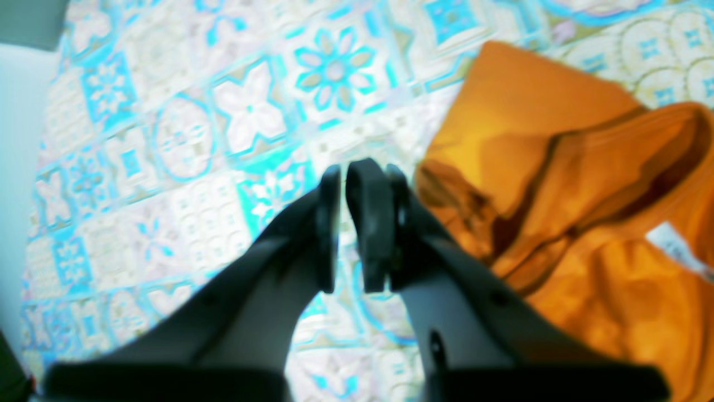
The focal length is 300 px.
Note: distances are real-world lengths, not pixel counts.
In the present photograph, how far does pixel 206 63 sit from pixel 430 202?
249mm

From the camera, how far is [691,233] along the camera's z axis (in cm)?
16.3

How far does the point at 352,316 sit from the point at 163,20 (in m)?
0.34

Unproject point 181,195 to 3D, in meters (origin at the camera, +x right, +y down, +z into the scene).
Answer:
(-0.195, -0.009, 0.323)

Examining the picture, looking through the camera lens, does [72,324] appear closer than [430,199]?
No

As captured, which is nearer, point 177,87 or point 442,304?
point 442,304

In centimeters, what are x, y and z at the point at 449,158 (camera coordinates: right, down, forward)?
(6.0, -3.2, 21.0)

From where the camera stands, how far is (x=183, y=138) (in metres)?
0.31

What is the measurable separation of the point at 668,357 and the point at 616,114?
143 mm

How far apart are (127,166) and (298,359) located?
0.30 meters

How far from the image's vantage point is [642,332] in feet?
0.58

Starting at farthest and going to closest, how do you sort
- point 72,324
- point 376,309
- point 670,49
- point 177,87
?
point 72,324 > point 177,87 > point 376,309 > point 670,49

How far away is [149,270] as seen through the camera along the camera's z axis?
1.175 ft

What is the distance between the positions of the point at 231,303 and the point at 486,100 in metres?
0.20

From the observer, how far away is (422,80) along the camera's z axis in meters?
0.21

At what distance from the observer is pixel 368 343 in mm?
248

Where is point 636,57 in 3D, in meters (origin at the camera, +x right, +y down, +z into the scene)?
(0.154, -0.083, 0.168)

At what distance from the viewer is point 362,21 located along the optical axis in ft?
0.73

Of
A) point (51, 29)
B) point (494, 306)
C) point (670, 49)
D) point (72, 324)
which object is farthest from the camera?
point (72, 324)

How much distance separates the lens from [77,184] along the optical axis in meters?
0.41

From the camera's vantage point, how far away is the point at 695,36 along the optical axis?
0.16 meters

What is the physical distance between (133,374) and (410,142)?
0.664ft

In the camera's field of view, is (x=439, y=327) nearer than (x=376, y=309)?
Yes
